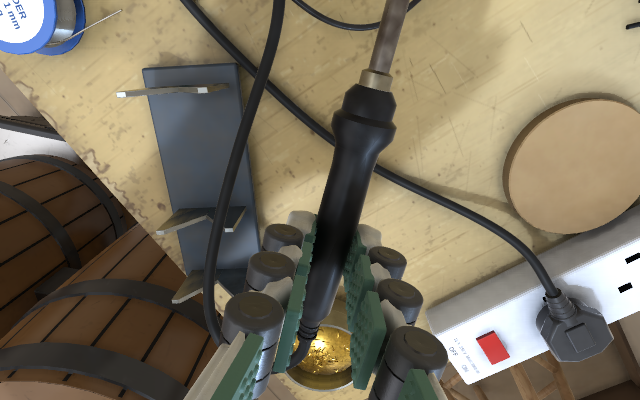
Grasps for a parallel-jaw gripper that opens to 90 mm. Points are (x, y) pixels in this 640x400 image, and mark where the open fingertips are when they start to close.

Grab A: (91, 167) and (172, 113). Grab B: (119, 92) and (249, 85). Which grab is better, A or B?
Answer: B

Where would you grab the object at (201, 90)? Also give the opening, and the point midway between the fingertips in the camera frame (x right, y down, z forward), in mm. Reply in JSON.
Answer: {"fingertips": [[179, 66], [188, 111]], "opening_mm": 25, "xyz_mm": [-80, -65, 211]}

